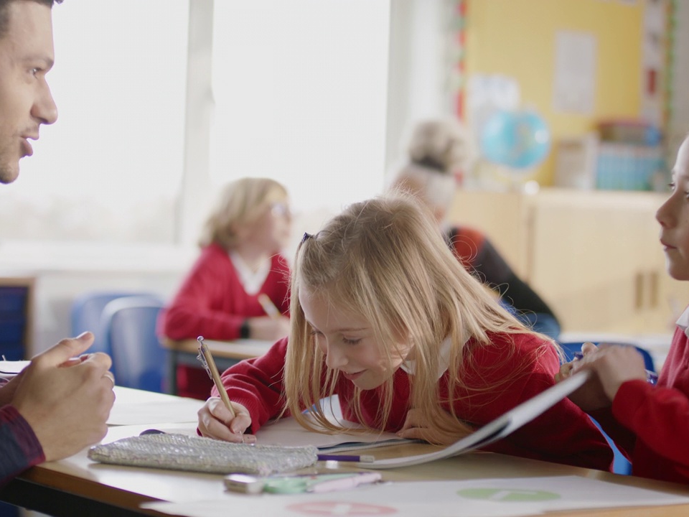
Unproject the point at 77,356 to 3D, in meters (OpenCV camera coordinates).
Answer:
(-0.38, 0.14, 1.37)

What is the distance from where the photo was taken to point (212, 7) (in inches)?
191

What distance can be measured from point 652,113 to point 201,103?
9.50 feet

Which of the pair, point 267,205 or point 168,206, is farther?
point 168,206

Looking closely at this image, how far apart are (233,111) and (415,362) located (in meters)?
3.71

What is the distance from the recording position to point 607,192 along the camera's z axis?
5.31m

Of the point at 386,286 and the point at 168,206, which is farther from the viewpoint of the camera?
the point at 168,206

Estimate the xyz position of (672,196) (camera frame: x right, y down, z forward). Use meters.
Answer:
(0.44, -0.08, 1.33)

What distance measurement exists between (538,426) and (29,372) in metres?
0.71

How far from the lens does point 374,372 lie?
145 centimetres

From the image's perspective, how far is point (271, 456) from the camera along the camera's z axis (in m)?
1.18

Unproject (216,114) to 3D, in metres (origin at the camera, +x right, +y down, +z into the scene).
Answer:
(-0.65, -0.73, 4.92)

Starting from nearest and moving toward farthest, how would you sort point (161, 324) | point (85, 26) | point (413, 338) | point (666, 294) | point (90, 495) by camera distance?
point (90, 495), point (413, 338), point (161, 324), point (85, 26), point (666, 294)

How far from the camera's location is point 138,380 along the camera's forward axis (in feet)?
11.1

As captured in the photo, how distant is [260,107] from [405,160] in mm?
1174

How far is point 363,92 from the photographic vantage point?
5.34 metres

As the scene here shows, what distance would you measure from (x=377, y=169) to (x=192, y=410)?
12.4 ft

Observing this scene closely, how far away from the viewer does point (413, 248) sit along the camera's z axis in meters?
1.47

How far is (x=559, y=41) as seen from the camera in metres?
5.67

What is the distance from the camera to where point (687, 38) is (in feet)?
20.1

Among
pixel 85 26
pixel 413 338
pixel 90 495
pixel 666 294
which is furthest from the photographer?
pixel 666 294

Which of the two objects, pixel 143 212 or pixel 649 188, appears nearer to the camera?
pixel 143 212

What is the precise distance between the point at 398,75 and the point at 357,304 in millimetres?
4159
